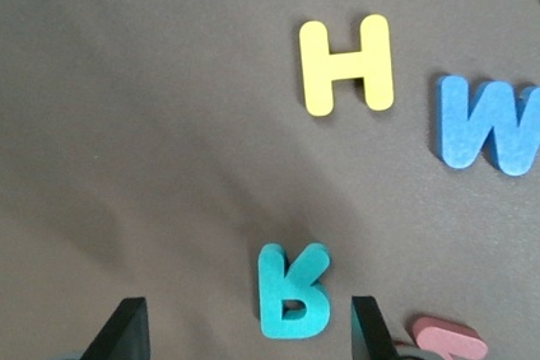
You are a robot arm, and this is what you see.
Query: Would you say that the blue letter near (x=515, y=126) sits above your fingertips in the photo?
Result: yes
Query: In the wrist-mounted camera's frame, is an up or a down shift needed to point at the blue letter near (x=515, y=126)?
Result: up
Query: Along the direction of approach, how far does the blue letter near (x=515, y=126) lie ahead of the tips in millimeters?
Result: 8
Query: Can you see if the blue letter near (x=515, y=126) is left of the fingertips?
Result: no
